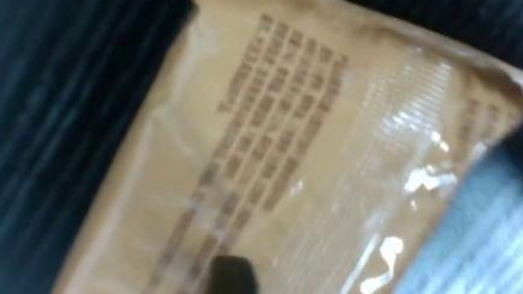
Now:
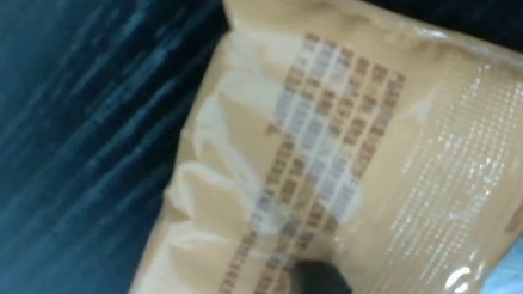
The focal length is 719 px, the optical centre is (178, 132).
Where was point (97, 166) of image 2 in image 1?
out of view
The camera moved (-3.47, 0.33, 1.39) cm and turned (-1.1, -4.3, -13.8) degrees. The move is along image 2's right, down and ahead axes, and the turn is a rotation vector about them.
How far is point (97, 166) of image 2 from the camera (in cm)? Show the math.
Same point in image 1: out of view, so can't triangulate
Depth: about 13.5 cm
